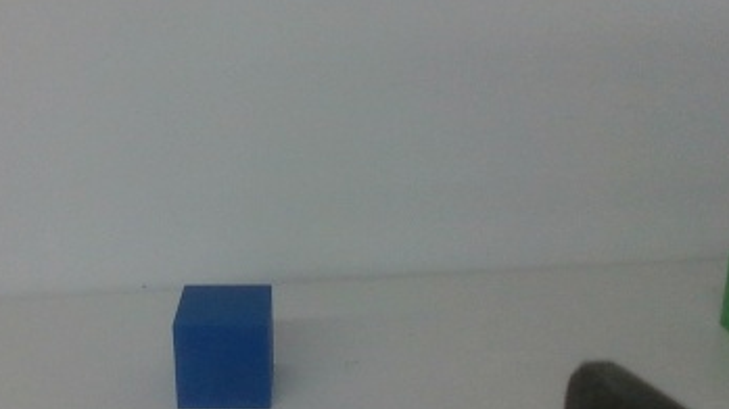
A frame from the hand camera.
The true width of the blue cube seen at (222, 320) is 52 mm.
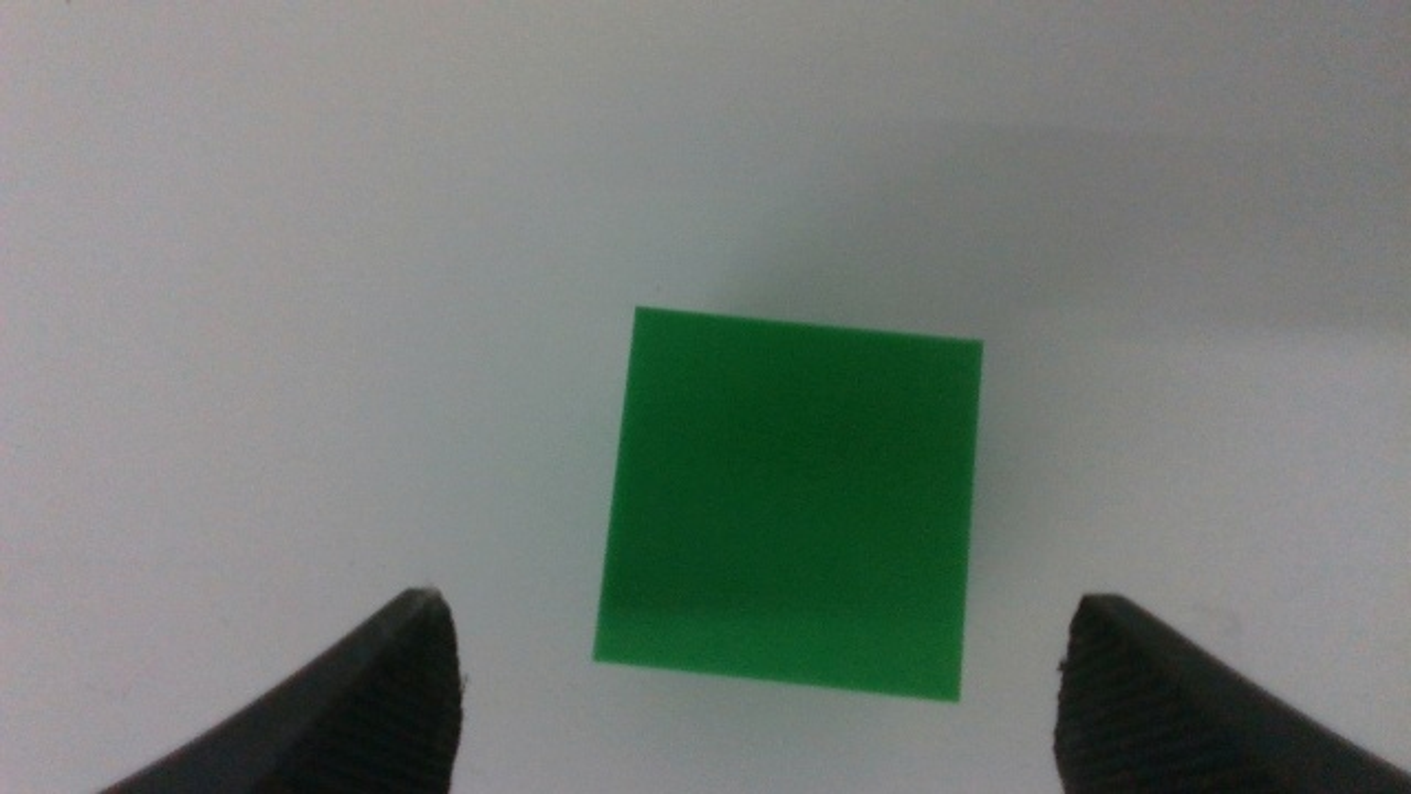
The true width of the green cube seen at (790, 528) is 48 mm.
